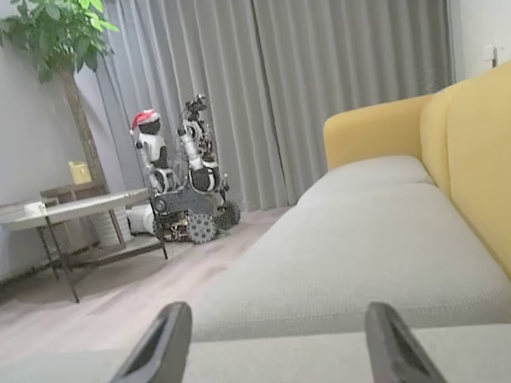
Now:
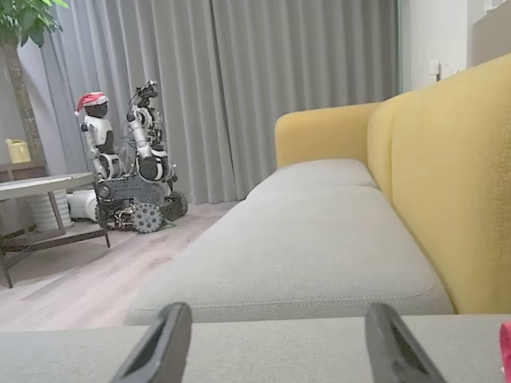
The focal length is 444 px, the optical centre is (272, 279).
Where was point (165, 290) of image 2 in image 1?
[219, 304]
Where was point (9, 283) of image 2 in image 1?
[76, 298]
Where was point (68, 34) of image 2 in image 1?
[120, 57]
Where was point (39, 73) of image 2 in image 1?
[95, 96]
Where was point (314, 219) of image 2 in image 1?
[368, 222]
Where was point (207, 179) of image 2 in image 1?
[258, 186]
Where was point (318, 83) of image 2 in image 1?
[365, 82]
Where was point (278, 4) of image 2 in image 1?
[320, 5]
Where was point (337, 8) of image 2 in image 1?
[382, 2]
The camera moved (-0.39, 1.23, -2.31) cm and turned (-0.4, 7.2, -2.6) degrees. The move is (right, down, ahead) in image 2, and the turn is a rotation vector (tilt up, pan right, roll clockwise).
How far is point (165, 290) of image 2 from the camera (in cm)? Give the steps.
Match in image 1: (219, 304)
Lens distortion: small
Without the rotation = (219, 304) rotated by (0.4, -7.2, 2.6) degrees = (160, 298)
Shift in y = 298 - 290 = 8 px, too small to triangulate
Depth ≈ 78.0 cm
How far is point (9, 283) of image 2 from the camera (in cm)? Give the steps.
Match in image 1: (76, 298)
Lens distortion: small
Without the rotation = (76, 298) rotated by (0.4, -7.2, 2.6) degrees = (4, 285)
Shift in x = 4 - 9 = -5 px, too small to triangulate
Depth ≈ 210.7 cm
